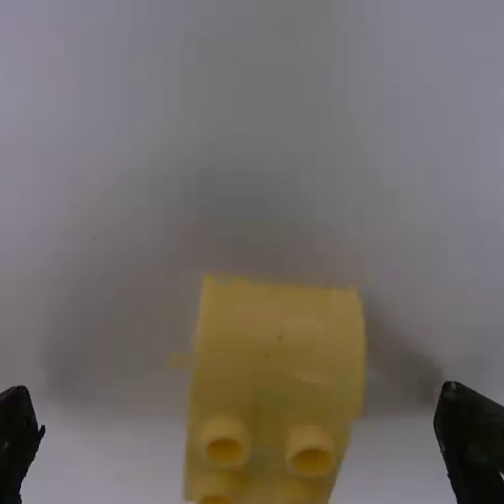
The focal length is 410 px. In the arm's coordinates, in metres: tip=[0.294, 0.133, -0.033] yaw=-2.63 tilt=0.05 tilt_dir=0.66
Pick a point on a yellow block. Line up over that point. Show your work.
Yellow block: pixel (279, 372)
Spot straight below the gripper: (236, 407)
Offset right in the image ≈ 0.008 m
Offset up in the image ≈ 0.021 m
Image right, in the arm's axes = (cos(yaw), sin(yaw)) = (cos(-2.63), sin(-2.63)) = (-0.872, -0.490)
Image up, in the arm's axes = (-sin(yaw), cos(yaw)) = (0.490, -0.872)
Move = offset right × image right + offset up × image up = 0.008 × (-0.872, -0.490) + 0.021 × (0.490, -0.872) = (0.003, -0.022) m
Target = tip + move = (0.294, 0.133) + (0.003, -0.022) = (0.297, 0.111) m
Distance to move = √(0.003² + (-0.022)²) = 0.022 m
Lined up to begin with (within 0.02 m)? 0.022 ≥ 0.02, so no
